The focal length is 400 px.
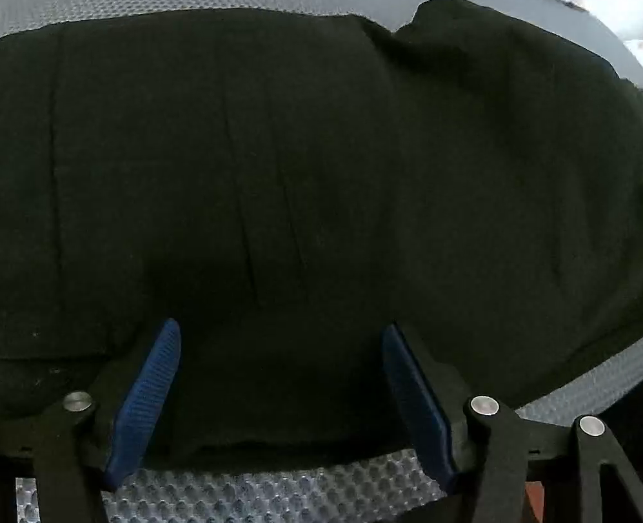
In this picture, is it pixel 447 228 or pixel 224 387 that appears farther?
pixel 447 228

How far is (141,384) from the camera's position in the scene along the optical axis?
0.081 meters

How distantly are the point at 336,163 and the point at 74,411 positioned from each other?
118mm

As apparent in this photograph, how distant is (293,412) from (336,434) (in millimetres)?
16

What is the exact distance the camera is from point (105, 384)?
77mm

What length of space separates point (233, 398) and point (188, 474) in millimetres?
32

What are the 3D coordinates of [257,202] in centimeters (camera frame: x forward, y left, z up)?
(13.2, 2.2, 2.0)

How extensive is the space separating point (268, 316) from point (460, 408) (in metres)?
0.066

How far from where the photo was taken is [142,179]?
0.119m

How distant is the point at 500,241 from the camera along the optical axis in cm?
15.2

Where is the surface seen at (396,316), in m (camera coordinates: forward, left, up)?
(0.133, -0.026, -0.019)

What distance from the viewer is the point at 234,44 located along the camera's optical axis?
144mm

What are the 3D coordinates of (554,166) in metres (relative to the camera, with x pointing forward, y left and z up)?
(0.166, -0.115, 0.043)

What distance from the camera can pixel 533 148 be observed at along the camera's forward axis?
0.168m

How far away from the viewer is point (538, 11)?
1.351 ft

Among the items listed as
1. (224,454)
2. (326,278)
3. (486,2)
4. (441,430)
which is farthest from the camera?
(486,2)

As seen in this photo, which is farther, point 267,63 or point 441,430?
point 267,63

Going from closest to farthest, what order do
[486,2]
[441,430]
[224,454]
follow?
[441,430] < [224,454] < [486,2]

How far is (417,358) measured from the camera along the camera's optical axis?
3.95 inches

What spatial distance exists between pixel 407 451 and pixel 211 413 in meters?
0.073

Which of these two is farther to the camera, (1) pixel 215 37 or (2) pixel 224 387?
(1) pixel 215 37

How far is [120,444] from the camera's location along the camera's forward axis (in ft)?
0.217

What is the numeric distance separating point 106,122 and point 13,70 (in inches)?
2.05
